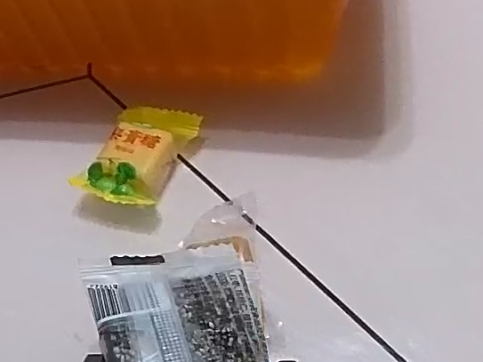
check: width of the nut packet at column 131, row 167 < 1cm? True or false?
False
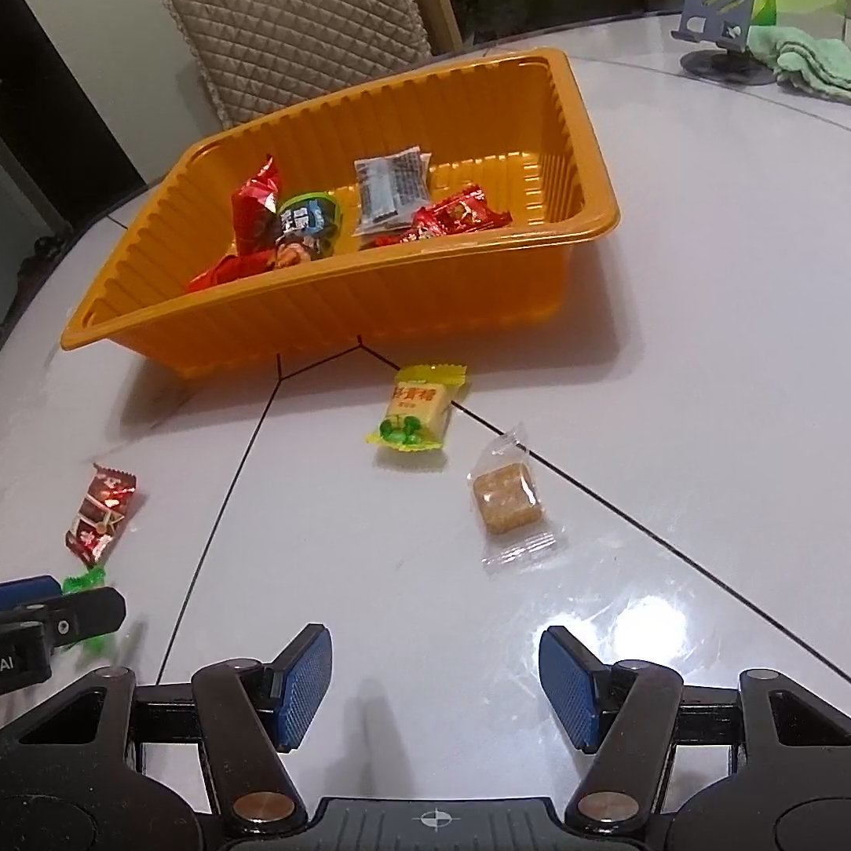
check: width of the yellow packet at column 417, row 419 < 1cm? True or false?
False
